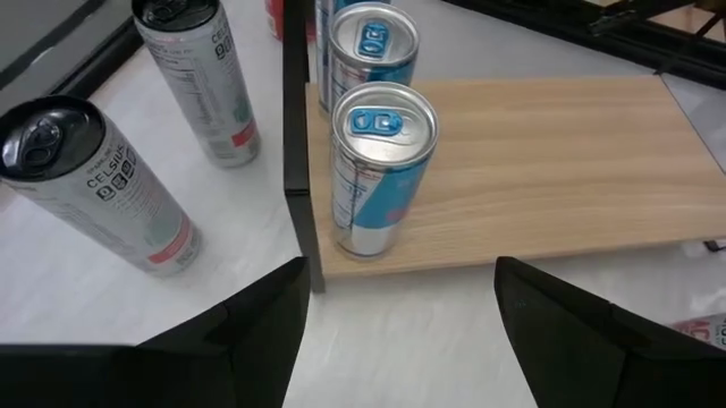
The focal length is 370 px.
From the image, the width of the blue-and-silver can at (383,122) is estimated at 4.8cm.
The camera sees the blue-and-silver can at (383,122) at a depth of 17.8cm.
